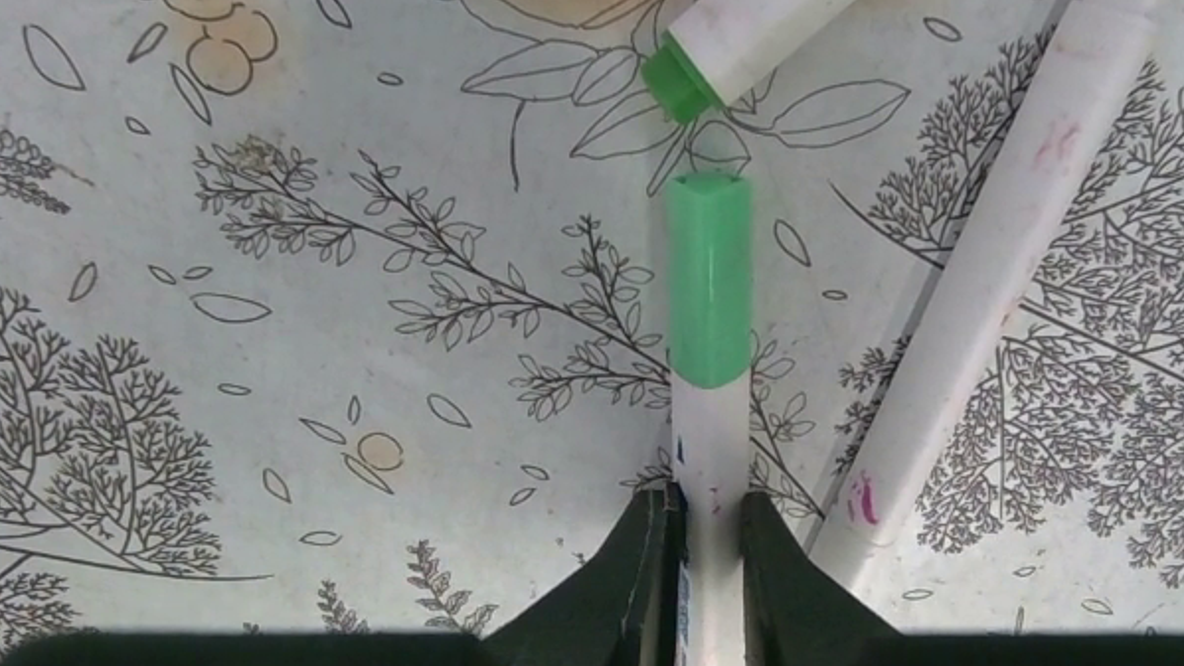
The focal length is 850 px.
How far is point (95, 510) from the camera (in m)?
0.143
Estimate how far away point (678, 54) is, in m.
0.111
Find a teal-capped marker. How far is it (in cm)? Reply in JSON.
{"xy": [708, 196], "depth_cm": 12.0}
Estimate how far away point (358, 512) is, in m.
0.148
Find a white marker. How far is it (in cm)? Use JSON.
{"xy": [1103, 32], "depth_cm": 11.4}
